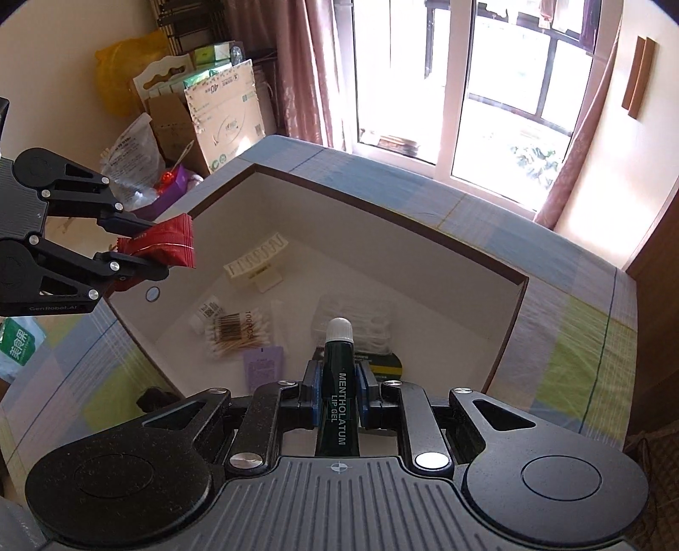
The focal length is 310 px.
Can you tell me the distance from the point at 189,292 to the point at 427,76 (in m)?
1.614

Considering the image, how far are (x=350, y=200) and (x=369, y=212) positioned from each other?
0.024 meters

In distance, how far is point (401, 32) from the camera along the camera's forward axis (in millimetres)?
1192

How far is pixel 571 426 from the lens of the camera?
259mm

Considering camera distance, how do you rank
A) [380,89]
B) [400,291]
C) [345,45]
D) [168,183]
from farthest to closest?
[380,89] > [345,45] > [168,183] > [400,291]

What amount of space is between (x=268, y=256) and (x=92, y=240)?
3.438 ft

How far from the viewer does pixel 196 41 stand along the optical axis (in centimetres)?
122.8

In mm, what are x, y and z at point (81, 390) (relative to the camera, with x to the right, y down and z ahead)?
(-358, 135, 317)

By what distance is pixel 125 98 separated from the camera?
99.0 centimetres

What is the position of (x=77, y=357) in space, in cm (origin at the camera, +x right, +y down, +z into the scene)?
(-39.0, 9.6, 34.8)

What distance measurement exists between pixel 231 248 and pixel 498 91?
1.439 m

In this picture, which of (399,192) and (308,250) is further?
(399,192)

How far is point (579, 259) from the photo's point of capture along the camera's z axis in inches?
15.50

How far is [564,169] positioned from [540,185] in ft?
1.341

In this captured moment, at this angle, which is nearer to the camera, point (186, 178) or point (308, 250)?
point (308, 250)

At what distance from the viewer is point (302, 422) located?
9.3 cm

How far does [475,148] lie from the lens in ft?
4.617

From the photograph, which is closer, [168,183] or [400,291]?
[400,291]

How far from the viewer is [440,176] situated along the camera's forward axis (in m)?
1.618

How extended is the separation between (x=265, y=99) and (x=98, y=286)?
5.197ft

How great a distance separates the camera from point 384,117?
168.7 cm

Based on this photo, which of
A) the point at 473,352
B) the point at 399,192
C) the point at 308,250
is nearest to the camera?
the point at 473,352

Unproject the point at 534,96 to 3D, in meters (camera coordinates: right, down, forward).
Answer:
(0.896, -0.901, 1.037)
